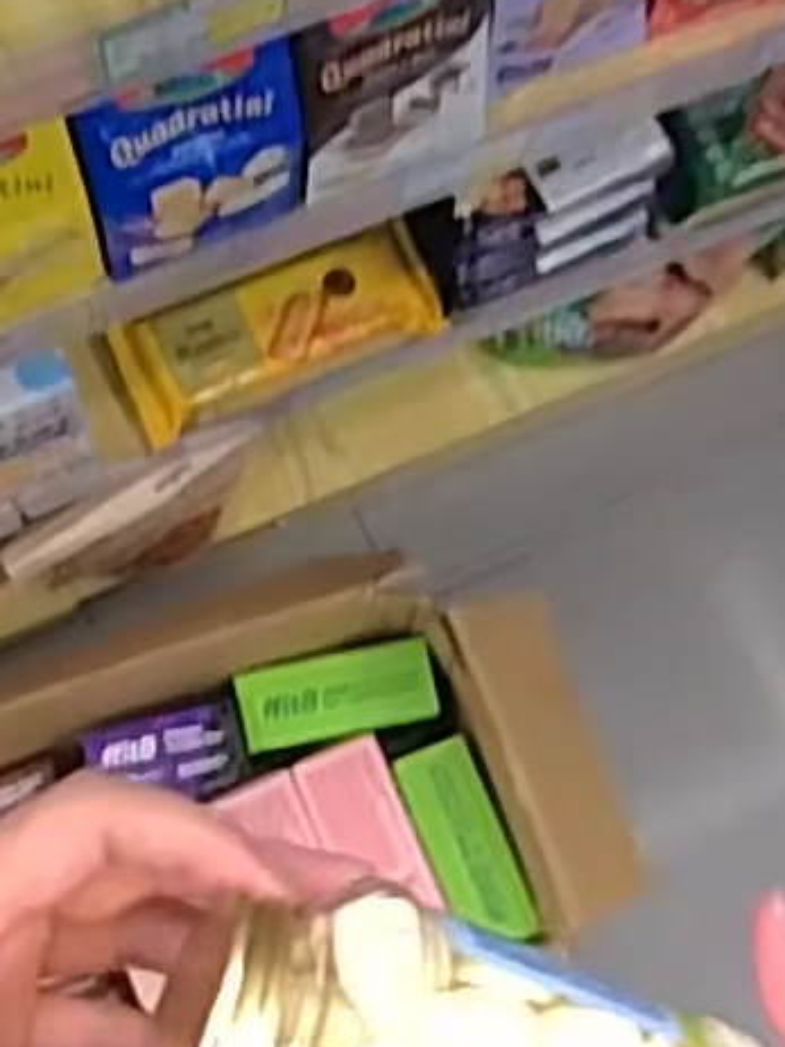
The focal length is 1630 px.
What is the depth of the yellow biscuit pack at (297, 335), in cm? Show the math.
Opposite edges: (123, 395), (430, 277)
Real size ≈ 20.7 cm
Size in pixels = sqrt((430 - 123)^2 + (395 - 277)^2) = 329 px
Depth = focal length * real size / size in pixels = 1630 * 20.7 / 329 = 102.6 cm
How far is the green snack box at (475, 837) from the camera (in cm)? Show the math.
Opposite edges: (437, 741), (515, 940)
Real size ≈ 14.5 cm
Size in pixels = sqrt((515 - 437)^2 + (940 - 741)^2) = 214 px
Depth = focal length * real size / size in pixels = 1630 * 14.5 / 214 = 110.4 cm
